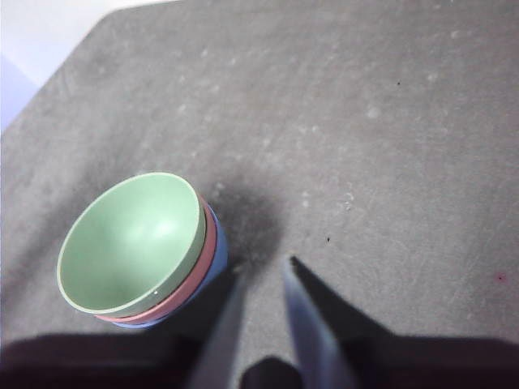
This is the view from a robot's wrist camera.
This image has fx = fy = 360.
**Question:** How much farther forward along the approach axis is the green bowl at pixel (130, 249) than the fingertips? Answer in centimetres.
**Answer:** 25.4 centimetres ahead.

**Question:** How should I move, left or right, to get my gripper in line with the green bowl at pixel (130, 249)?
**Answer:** Left.

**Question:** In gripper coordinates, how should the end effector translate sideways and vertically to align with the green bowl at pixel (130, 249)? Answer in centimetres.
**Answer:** Move the gripper 15.4 centimetres left and 14.0 centimetres down.

